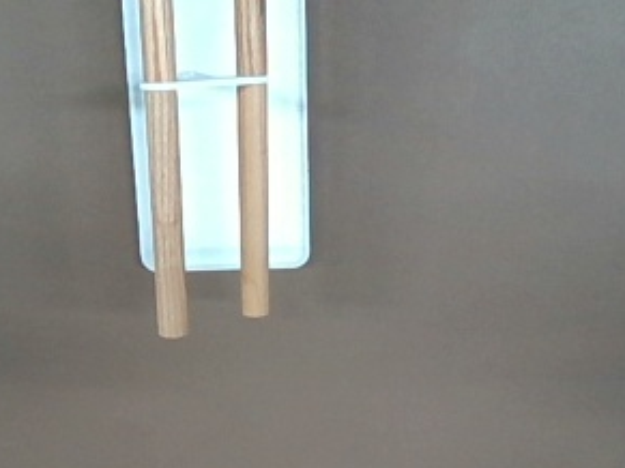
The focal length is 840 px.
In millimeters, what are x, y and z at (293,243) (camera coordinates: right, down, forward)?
(-13, 7, 512)

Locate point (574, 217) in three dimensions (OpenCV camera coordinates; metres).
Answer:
(0.161, -0.009, 0.530)

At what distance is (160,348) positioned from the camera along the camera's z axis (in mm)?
532

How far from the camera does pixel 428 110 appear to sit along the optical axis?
0.511m

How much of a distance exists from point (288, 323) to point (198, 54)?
0.176 m

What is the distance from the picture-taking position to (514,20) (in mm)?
504

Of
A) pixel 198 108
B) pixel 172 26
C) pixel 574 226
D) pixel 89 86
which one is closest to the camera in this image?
pixel 172 26

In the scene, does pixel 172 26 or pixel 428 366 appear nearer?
pixel 172 26

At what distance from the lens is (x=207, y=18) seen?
1.519 feet

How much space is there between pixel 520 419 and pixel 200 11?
1.080 ft

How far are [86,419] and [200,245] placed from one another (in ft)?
0.487

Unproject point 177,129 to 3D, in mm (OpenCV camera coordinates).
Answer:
(-62, -47, 381)

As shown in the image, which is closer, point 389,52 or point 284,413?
point 389,52

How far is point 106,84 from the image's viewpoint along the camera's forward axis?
0.497 m

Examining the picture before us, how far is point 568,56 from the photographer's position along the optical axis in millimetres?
510

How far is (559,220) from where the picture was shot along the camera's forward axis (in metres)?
0.530

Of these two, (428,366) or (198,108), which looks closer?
(198,108)

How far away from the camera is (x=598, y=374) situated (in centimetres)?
55.2

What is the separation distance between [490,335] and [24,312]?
30.1 centimetres

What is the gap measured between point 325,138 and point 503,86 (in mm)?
109

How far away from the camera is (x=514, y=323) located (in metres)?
0.541

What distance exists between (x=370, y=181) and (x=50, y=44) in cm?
20.6

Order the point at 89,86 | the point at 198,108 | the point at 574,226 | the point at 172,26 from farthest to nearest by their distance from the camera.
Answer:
the point at 574,226, the point at 89,86, the point at 198,108, the point at 172,26
